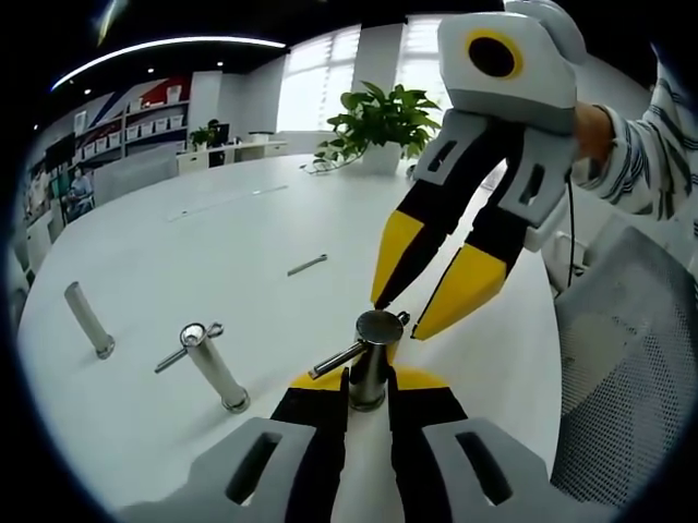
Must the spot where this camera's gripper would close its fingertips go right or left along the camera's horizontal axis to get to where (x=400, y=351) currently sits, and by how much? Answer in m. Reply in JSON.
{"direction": "right", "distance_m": 0.023}

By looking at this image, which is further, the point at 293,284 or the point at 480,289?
the point at 293,284

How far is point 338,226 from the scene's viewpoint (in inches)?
13.28

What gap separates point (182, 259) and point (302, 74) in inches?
157.14

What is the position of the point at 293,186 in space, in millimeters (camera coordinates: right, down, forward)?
(-170, -193, 519)

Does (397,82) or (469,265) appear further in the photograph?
(397,82)

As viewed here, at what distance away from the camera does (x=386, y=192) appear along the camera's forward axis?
1.841 feet

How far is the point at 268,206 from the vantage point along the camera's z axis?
38.5cm

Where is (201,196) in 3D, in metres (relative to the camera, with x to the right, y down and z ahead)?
(-0.380, -0.163, 0.424)

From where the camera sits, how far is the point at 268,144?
2.574 m

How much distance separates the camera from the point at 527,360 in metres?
0.154

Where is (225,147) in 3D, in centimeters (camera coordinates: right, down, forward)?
(-176.8, -151.4, 226.8)

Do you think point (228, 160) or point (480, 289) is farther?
point (228, 160)

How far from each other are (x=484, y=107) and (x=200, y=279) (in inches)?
10.70

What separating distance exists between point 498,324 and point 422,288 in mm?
88

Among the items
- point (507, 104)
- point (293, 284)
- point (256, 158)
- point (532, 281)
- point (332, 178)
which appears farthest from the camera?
point (256, 158)

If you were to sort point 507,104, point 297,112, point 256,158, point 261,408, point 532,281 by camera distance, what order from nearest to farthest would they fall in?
point 507,104 → point 261,408 → point 532,281 → point 256,158 → point 297,112

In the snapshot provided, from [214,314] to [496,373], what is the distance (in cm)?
23.2

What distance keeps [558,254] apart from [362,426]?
165.6 centimetres

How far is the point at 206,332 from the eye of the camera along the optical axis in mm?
76

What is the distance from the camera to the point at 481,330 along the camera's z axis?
0.184 meters

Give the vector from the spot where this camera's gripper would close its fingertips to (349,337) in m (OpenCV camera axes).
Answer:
(-0.014, -0.006, 0.050)

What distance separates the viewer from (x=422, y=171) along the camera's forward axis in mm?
114

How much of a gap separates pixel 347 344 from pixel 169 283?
0.639 feet

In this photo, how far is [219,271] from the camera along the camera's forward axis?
20.8cm

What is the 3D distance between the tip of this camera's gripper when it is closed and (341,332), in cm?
5.8

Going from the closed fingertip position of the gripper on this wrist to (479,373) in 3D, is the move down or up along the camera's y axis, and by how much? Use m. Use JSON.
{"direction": "down", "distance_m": 0.022}
